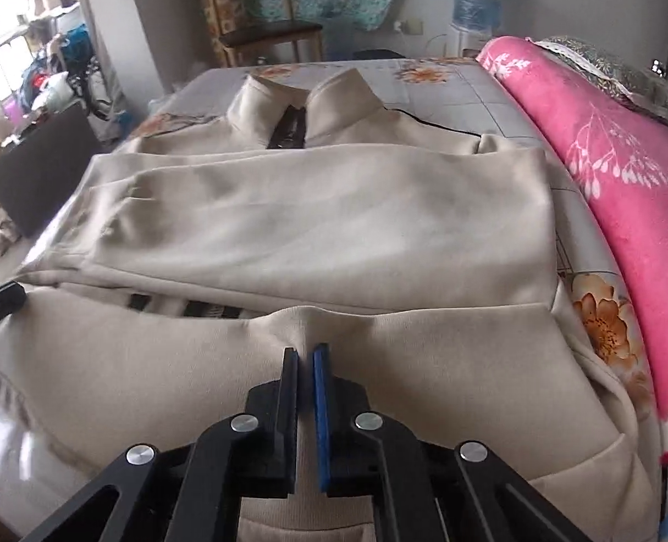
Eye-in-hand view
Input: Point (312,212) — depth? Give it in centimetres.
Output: Roughly 24.9 centimetres from the viewpoint.
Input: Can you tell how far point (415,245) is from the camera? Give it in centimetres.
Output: 21.0 centimetres from the camera.
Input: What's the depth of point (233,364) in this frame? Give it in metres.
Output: Somewhere near 0.128 metres.
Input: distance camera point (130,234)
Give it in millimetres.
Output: Roughly 235 millimetres.
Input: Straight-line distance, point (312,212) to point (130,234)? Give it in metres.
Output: Best guess: 0.148 metres.
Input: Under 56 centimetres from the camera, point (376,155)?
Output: yes
